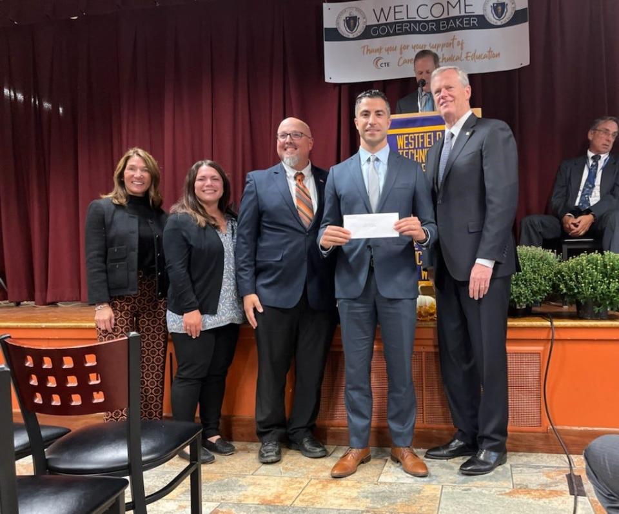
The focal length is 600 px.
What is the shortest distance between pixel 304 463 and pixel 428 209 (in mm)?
1260

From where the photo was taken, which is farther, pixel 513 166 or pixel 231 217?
pixel 231 217

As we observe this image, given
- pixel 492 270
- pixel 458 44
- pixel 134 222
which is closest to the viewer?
pixel 492 270

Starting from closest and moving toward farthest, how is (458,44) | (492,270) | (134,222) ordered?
1. (492,270)
2. (134,222)
3. (458,44)

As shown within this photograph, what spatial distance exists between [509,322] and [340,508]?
1.15 m

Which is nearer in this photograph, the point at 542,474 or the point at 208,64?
the point at 542,474

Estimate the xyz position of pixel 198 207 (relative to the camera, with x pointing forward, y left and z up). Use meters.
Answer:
(2.85, 0.53, 0.23)

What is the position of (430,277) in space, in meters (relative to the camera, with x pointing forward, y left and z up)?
(3.03, -0.61, -0.10)

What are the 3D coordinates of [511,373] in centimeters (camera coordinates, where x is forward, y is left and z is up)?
(275, -93, -53)

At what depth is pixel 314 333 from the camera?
110 inches

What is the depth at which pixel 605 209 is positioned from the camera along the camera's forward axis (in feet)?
13.9

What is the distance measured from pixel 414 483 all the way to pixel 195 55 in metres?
4.21

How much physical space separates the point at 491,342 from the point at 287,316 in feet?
2.94

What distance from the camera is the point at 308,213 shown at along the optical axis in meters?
2.78

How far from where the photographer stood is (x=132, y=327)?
2.93 m

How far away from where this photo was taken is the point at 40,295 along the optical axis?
18.3 feet

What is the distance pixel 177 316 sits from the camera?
2.78 metres

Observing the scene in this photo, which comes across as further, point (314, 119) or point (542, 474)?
point (314, 119)

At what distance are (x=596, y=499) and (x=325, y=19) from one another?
3.81 metres

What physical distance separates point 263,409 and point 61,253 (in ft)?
11.9

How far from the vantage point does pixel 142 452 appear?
1.75 m

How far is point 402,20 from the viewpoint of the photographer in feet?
15.0

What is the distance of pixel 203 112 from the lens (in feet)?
17.4
